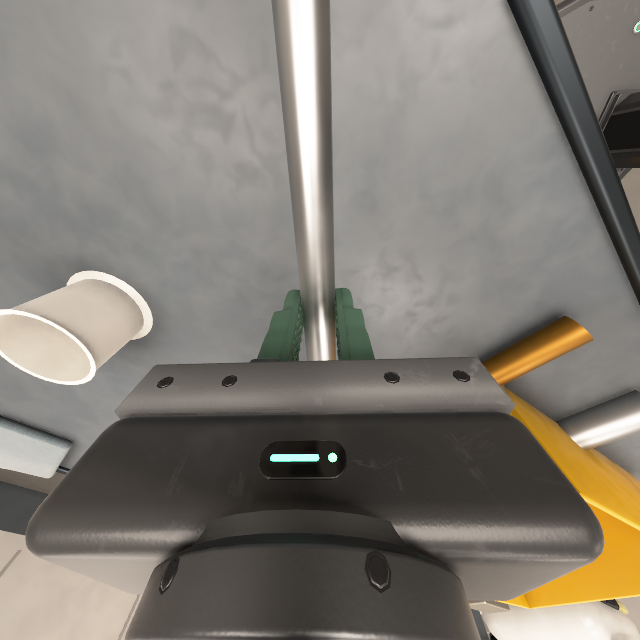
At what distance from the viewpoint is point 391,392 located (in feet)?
0.21

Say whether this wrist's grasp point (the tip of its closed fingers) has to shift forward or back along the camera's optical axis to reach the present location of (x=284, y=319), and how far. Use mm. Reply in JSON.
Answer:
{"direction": "back", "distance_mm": 39}

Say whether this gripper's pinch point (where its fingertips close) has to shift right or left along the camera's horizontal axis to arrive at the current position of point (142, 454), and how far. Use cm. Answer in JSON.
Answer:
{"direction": "left", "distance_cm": 4.1}

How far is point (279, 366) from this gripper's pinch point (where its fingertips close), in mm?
92

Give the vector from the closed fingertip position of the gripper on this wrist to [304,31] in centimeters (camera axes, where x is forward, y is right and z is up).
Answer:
(-8.1, -0.5, 9.0)

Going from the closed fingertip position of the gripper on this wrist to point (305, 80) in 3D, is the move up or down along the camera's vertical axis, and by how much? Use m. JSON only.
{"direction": "up", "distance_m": 0.079}

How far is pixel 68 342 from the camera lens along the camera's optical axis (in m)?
0.33

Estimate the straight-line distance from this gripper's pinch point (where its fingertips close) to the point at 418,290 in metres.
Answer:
0.21

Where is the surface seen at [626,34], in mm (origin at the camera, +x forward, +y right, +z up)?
(548, 729, 679)

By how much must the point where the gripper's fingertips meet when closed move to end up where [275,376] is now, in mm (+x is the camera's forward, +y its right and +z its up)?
(-90, -14, -31)

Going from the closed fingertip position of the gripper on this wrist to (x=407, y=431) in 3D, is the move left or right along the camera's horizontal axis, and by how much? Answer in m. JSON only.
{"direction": "right", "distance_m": 0.021}

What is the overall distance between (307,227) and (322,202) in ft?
0.04

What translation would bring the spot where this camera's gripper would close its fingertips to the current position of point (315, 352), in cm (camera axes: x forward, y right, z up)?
(-0.6, -0.3, -3.5)

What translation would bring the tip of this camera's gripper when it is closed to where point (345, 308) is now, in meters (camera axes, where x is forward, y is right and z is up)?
(-0.032, 0.015, -0.007)

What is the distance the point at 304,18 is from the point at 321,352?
14.9 cm

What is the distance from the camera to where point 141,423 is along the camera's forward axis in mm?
61

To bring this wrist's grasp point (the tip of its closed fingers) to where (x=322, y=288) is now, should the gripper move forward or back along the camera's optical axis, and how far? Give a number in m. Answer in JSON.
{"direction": "back", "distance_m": 0.030}

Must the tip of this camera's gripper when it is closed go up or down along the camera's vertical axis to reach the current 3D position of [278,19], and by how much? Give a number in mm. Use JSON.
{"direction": "up", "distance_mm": 96}

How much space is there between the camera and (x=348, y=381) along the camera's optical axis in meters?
0.07
